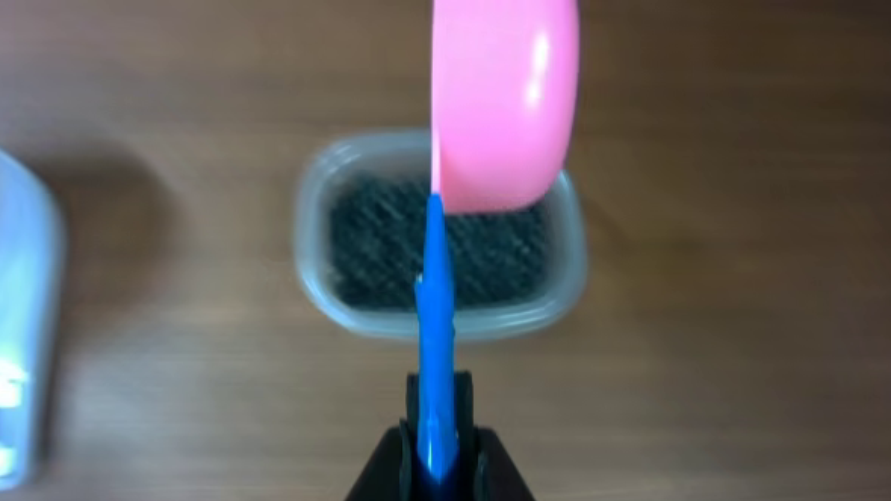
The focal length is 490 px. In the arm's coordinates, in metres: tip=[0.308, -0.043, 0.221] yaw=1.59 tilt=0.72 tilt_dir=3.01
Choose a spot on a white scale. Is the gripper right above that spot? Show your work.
White scale: pixel (12, 224)
Spot straight below the gripper: (441, 451)
Error right in the picture: about -0.239 m
Error up in the picture: about 0.116 m
Picture right, in the arm's axes = (cos(yaw), sin(yaw)) = (cos(1.59), sin(1.59)) = (-0.019, 1.000)
Picture up, in the arm's axes = (-sin(yaw), cos(yaw)) = (-1.000, -0.019)
Move = error right * picture right + error up * picture up = -0.239 * (-0.019, 1.000) + 0.116 * (-1.000, -0.019) = (-0.111, -0.241) m
New position = tip + move = (0.308, -0.043) + (-0.111, -0.241) = (0.197, -0.284) m
Distance to move = sqrt((-0.111)^2 + (-0.241)^2) = 0.265 m
Lined up (within 0.02 m)? 0.265 >= 0.02, so no
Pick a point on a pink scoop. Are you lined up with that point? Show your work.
Pink scoop: pixel (506, 40)
Spot straight below the gripper: (441, 451)
Error right in the picture: about 0.013 m
Error up in the picture: about 0.089 m
Picture right, in the arm's axes = (cos(yaw), sin(yaw)) = (cos(1.59), sin(1.59)) = (-0.019, 1.000)
Picture up, in the arm's axes = (-sin(yaw), cos(yaw)) = (-1.000, -0.019)
Move = error right * picture right + error up * picture up = 0.013 * (-0.019, 1.000) + 0.089 * (-1.000, -0.019) = (-0.089, 0.011) m
New position = tip + move = (0.308, -0.043) + (-0.089, 0.011) = (0.219, -0.032) m
Distance to move = sqrt((-0.089)^2 + 0.011^2) = 0.090 m
Lined up (within 0.02 m)? 0.090 >= 0.02, so no
